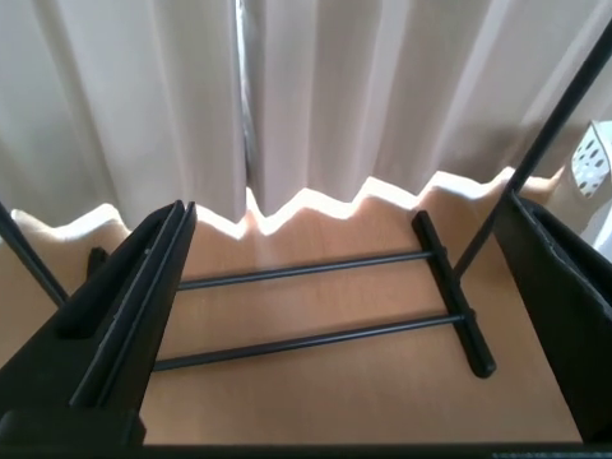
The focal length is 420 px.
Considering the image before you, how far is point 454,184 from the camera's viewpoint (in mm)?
1123

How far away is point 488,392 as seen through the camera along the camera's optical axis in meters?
0.793

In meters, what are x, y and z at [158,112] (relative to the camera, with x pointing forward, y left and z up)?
(0.762, 0.267, 0.212)

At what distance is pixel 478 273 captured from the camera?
3.166 ft

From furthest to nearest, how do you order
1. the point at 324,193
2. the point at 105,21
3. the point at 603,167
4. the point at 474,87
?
1. the point at 324,193
2. the point at 474,87
3. the point at 603,167
4. the point at 105,21

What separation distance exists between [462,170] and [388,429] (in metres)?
0.673

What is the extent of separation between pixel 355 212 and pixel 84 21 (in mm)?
689

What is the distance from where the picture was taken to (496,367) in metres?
0.806

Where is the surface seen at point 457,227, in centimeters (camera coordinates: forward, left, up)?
(105.2, -38.2, 0.5)

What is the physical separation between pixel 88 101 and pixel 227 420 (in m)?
0.584

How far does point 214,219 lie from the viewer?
100.7cm

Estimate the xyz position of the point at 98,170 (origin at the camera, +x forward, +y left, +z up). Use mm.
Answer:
(834, 410, 118)

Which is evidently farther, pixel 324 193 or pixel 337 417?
pixel 324 193

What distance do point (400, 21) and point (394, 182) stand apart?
0.421m

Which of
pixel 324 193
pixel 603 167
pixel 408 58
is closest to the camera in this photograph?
pixel 603 167

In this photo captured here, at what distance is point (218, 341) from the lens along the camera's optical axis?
82.8cm

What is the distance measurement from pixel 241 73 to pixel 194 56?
8.2cm

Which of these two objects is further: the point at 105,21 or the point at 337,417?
the point at 337,417

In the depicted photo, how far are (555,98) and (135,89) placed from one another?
33.91 inches

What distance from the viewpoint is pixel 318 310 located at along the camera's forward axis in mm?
882

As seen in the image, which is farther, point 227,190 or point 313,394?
point 227,190

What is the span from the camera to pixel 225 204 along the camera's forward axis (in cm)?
94.8

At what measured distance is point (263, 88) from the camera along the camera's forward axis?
28.35 inches
